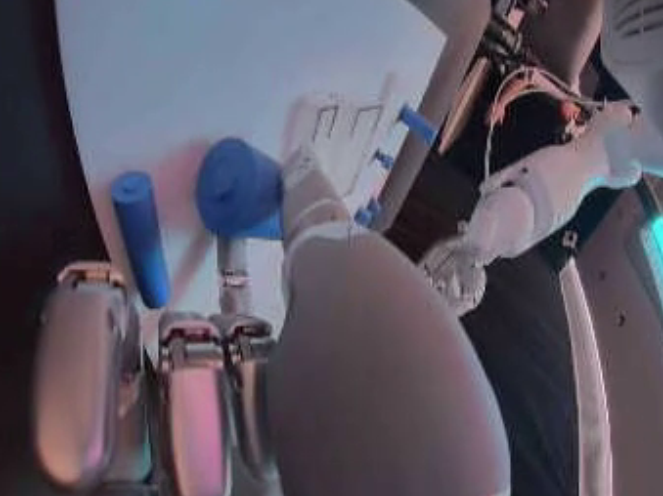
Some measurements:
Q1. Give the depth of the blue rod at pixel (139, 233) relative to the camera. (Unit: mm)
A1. Approximately 80 mm

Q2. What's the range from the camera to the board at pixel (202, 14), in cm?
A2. Approximately 6.7 cm

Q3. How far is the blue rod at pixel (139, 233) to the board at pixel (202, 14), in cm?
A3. Approximately 6.4 cm

